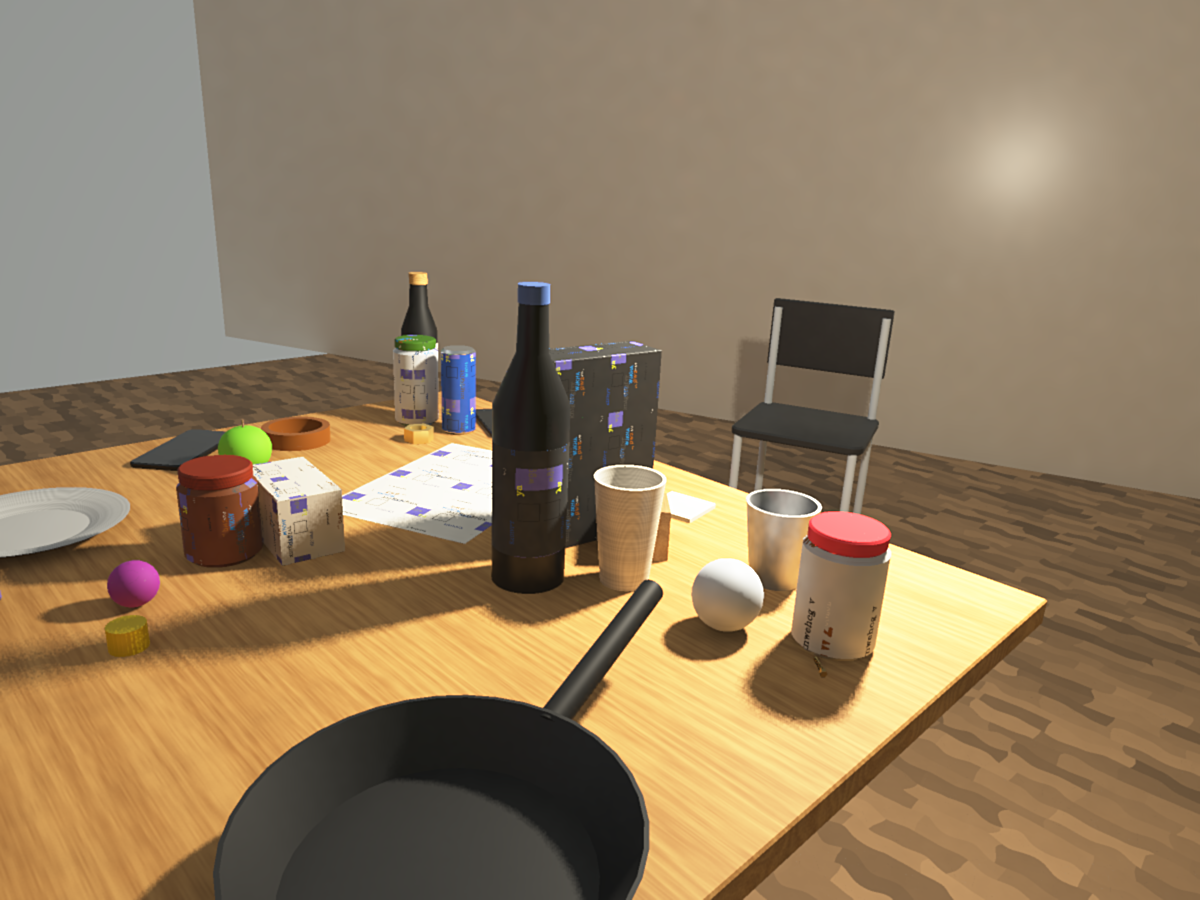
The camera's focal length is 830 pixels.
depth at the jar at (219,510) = 83.1 cm.
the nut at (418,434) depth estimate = 125.6 cm.
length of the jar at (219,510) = 11.5 cm.
